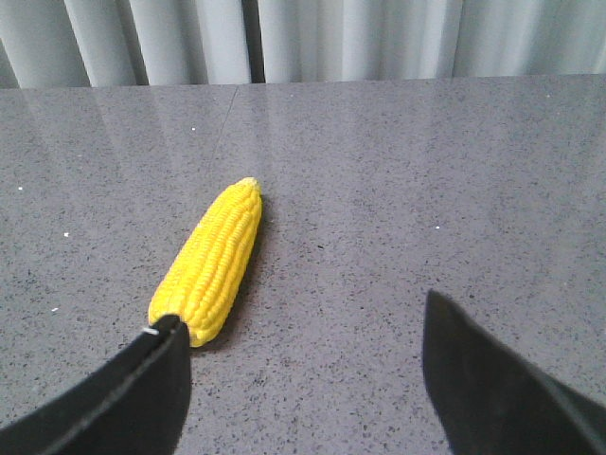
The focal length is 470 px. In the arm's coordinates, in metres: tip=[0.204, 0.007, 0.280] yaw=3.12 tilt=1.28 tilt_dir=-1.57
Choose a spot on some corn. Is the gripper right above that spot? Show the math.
Corn: pixel (196, 291)
Spot straight below the gripper: below the image
Error right in the image: about -0.081 m
Error up in the image: about 0.139 m
Image right, in the arm's axes = (cos(yaw), sin(yaw)) = (cos(3.12), sin(3.12)) = (-1.000, 0.022)
Image up, in the arm's axes = (-sin(yaw), cos(yaw)) = (-0.022, -1.000)
Move = error right * image right + error up * image up = -0.081 * (-1.000, 0.022) + 0.139 * (-0.022, -1.000) = (0.078, -0.141) m
Goal = tip + move = (0.204, 0.007) + (0.078, -0.141) = (0.282, -0.134) m
Distance to move = sqrt(0.078^2 + (-0.141)^2) = 0.161 m
Lined up (within 0.02 m)? 0.161 >= 0.02, so no
